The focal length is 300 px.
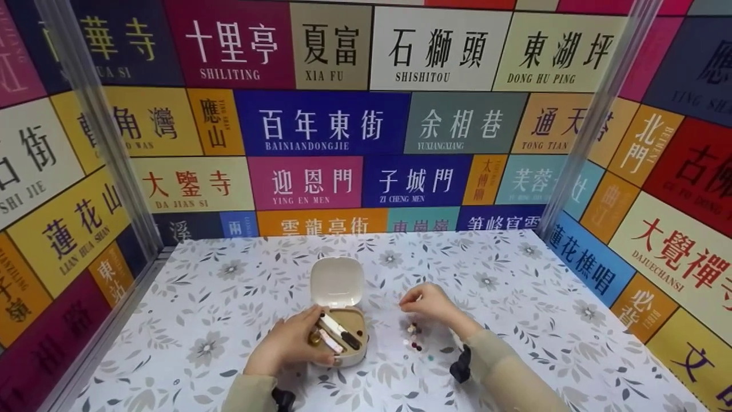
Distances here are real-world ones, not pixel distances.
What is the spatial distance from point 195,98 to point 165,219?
0.362 m

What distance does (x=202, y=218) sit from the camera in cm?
86.3

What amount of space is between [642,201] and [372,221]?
0.653 meters

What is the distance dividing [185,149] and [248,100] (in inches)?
8.35

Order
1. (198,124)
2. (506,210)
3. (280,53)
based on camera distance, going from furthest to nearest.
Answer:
(506,210) > (198,124) > (280,53)

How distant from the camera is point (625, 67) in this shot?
711 mm

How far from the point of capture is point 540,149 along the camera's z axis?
84.5cm

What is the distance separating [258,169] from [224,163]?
0.284 feet

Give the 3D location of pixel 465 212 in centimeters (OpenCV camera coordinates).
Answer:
(33.2, 0.3, 93.9)

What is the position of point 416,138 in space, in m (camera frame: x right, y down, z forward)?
(0.153, -0.189, 0.791)

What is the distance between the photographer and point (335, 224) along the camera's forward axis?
2.998 feet

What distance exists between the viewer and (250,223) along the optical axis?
2.891 feet

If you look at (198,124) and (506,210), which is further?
(506,210)

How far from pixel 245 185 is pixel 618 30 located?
0.981 m

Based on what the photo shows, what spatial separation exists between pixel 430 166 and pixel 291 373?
2.003ft

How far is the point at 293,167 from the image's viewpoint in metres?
0.808

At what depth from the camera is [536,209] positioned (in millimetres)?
967

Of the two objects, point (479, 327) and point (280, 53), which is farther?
point (280, 53)

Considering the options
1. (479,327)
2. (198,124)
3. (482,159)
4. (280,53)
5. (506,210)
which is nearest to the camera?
(479,327)

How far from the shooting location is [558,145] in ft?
2.761

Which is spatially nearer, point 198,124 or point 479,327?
point 479,327

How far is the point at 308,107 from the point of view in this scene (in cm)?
72.0

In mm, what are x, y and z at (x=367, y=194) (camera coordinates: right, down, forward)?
(25, -46, 878)
